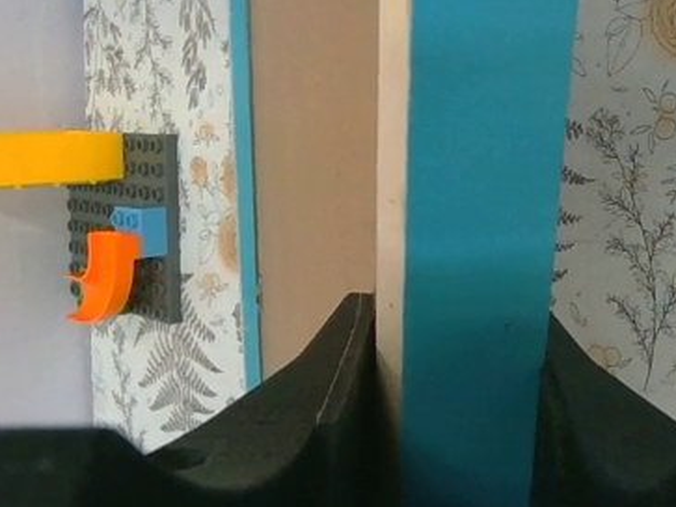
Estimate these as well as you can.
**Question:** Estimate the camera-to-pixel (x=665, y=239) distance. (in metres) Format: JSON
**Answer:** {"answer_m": 0.315}

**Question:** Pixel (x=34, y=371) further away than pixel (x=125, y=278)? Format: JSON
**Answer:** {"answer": true}

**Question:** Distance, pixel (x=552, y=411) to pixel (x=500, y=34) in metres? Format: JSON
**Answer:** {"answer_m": 0.043}

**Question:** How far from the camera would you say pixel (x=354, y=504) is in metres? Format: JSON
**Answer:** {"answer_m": 0.095}

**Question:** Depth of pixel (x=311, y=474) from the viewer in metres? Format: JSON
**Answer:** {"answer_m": 0.073}

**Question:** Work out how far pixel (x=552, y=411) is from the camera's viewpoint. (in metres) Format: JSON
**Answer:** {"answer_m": 0.090}

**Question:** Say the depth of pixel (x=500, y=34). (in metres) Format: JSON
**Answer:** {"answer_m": 0.084}

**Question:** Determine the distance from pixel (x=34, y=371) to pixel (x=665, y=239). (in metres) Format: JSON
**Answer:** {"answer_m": 0.492}

